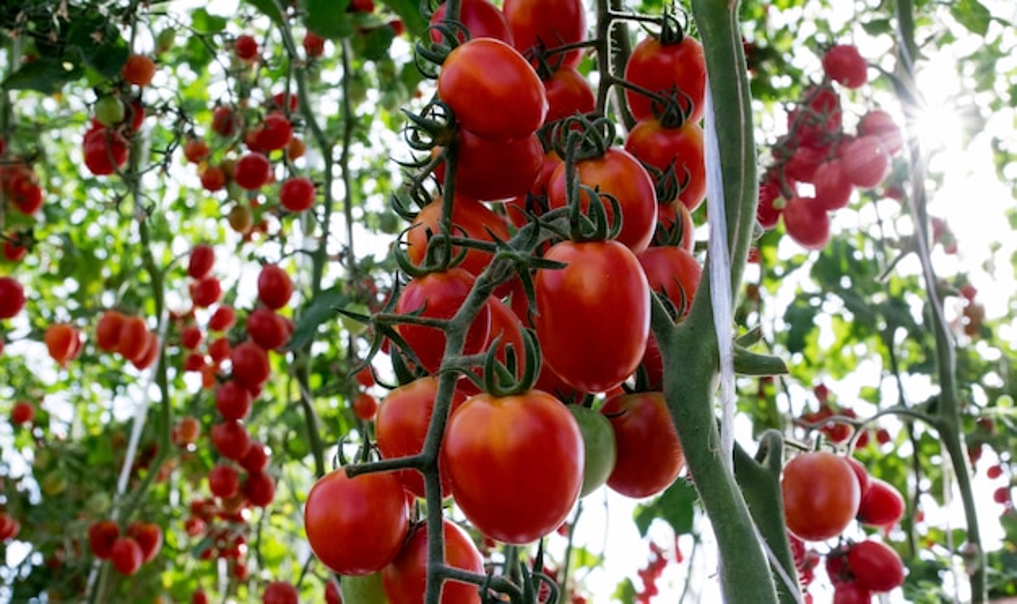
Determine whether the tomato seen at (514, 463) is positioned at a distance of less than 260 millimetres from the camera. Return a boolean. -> False
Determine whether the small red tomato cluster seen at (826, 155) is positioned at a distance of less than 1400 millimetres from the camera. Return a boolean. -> True
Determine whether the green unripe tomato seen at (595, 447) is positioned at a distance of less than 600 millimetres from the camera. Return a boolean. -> True
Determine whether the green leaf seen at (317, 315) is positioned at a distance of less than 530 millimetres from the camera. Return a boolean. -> False
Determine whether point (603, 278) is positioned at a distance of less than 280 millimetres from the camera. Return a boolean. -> False
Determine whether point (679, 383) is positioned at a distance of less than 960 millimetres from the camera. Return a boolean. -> True
